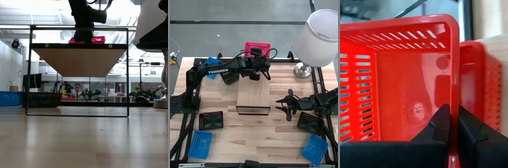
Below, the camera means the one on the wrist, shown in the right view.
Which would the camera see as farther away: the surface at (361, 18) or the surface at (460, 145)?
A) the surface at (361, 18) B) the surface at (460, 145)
A

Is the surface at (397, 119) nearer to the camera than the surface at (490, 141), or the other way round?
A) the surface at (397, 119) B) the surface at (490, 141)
B

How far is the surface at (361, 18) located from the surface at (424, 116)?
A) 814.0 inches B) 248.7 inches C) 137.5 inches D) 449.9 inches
C

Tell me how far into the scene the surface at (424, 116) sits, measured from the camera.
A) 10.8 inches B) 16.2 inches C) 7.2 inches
C

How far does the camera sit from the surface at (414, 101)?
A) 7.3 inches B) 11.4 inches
A

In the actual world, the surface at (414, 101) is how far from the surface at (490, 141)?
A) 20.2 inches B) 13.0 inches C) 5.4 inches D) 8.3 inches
C

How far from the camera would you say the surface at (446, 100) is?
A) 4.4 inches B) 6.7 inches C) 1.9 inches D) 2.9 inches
B

